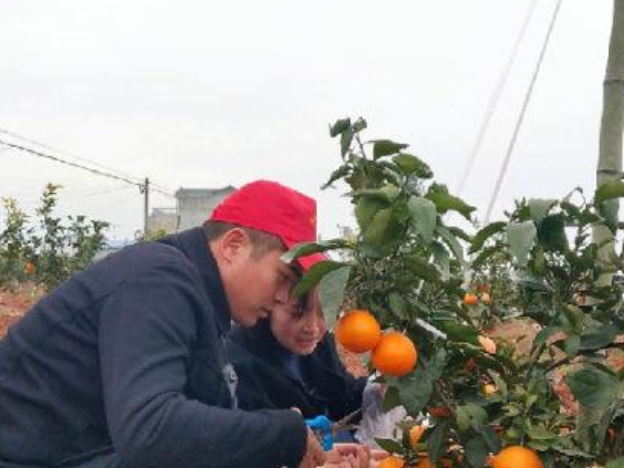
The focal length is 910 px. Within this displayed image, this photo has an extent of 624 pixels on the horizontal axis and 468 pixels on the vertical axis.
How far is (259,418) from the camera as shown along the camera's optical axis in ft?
6.17

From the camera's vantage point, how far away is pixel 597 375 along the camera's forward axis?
1.50 metres

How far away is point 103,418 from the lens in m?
1.99

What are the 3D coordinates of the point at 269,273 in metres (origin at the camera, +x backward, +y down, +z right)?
(-2.00, 0.09, -0.09)

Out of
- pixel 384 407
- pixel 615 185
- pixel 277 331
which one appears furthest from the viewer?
pixel 277 331

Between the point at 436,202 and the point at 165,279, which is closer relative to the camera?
the point at 436,202

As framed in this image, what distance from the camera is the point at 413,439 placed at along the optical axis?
1.86m

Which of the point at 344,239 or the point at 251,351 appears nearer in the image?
the point at 344,239

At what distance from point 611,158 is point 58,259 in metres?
12.6

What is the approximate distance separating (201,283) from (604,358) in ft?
2.73

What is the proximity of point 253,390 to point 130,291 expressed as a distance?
77 cm

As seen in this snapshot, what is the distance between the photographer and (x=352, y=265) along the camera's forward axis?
5.17 feet

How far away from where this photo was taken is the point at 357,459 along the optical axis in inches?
83.6

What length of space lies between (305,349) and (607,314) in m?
0.93

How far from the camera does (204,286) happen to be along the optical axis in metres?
1.98

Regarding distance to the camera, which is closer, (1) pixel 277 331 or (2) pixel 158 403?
(2) pixel 158 403

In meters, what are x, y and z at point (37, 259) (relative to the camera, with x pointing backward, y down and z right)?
(-14.59, 0.41, -4.42)

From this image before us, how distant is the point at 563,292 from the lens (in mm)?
1596

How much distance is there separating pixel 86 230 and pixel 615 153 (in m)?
13.4

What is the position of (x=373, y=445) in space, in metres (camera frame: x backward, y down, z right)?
(-2.36, 0.55, 0.16)

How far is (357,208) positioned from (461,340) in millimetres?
333

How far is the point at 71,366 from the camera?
6.29 ft

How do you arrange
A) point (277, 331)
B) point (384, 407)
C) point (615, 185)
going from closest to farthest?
point (615, 185) → point (384, 407) → point (277, 331)
